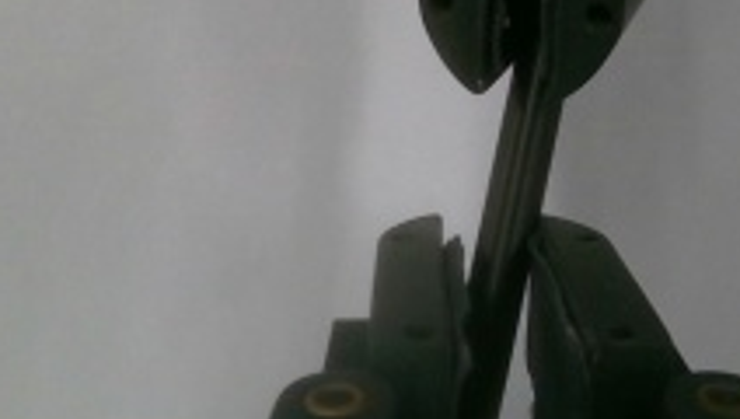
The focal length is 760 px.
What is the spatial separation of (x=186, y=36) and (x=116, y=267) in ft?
0.20

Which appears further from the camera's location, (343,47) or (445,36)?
(343,47)

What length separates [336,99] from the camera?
18.5cm

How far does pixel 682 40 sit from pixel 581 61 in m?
0.11

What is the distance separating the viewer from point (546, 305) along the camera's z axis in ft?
0.30

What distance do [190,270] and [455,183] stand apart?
6.3 centimetres

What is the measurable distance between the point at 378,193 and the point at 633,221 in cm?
5.8

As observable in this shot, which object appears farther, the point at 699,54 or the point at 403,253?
the point at 699,54

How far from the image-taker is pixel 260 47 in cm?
19.3

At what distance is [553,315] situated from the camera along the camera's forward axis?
86 mm

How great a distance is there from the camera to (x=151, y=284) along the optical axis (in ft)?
0.57

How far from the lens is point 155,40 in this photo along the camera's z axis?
0.20m

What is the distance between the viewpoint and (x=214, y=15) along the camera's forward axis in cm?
19.7

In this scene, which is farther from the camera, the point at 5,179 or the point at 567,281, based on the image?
the point at 5,179

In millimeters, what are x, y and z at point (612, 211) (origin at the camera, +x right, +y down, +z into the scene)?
(55, 0, 168)

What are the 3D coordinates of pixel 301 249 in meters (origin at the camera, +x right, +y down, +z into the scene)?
(-0.015, 0.009, 0.172)

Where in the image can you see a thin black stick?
(518, 190)

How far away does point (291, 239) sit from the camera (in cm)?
17.3
